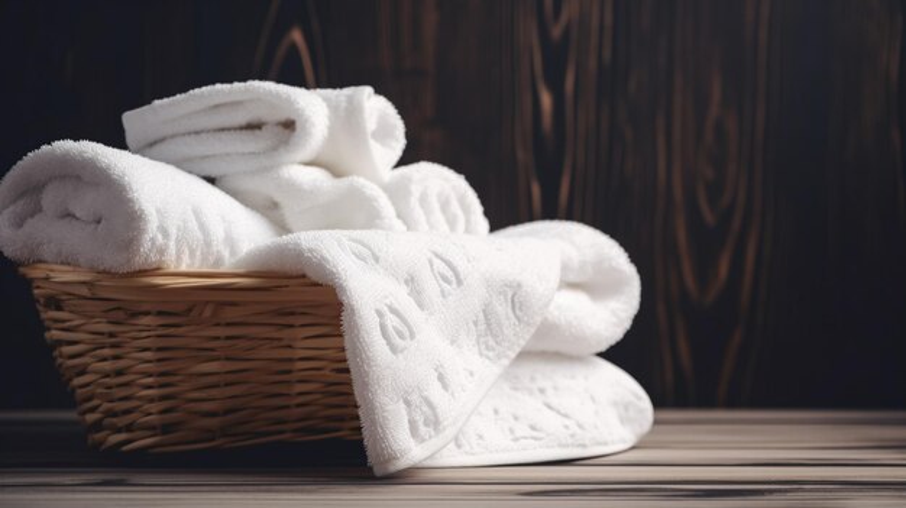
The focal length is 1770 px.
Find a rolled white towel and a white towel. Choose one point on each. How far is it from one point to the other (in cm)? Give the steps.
Rolled white towel: pixel (271, 130), depth ≈ 162.7 cm
White towel: pixel (459, 349), depth ≈ 152.7 cm
Offset in the image plane ≈ 26.0 cm
Depth offset = 162.7 − 152.7 = 10.0 cm
Distance = √(offset in the image plane² + depth offset²) = √(26.0² + 10.0²) = 27.9 cm
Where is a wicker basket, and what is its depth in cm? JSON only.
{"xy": [197, 358], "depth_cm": 151.1}
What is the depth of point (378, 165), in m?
1.66
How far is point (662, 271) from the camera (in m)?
2.05
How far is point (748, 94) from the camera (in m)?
2.04
